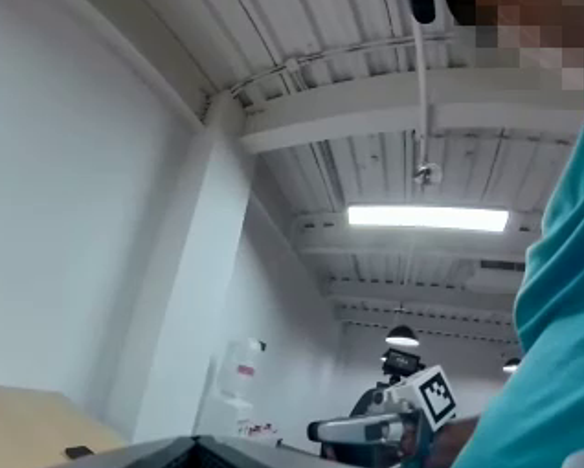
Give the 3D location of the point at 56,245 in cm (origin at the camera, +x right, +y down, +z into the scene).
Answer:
(-98.5, -0.6, 91.0)

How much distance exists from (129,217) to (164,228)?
0.242 metres

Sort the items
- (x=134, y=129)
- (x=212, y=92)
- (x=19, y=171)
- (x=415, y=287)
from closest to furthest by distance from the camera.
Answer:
(x=19, y=171), (x=134, y=129), (x=212, y=92), (x=415, y=287)

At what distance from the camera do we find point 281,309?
339.0 centimetres

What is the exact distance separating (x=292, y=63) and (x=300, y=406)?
461.8cm

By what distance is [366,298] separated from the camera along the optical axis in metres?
5.144

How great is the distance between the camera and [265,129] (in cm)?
201.4

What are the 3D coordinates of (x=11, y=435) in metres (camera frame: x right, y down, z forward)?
(-0.669, 0.492, 0.326)

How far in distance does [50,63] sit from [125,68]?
1.596 ft

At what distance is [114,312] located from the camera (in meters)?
1.169

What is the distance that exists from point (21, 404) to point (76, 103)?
1378 mm

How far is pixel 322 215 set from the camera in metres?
3.554

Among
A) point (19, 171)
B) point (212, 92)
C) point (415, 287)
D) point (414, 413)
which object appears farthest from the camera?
point (415, 287)

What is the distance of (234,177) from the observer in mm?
1981

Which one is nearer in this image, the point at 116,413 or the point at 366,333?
the point at 116,413

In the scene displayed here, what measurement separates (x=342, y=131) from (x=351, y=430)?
191.5 cm

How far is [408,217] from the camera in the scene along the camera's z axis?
2.215m

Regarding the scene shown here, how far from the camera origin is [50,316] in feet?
2.734

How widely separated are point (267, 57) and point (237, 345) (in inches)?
78.86

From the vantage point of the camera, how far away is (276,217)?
3139 millimetres

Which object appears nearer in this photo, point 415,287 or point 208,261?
point 208,261

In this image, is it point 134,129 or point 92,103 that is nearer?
point 92,103

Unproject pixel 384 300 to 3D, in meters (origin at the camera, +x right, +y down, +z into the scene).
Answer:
(1.669, 1.096, 5.055)
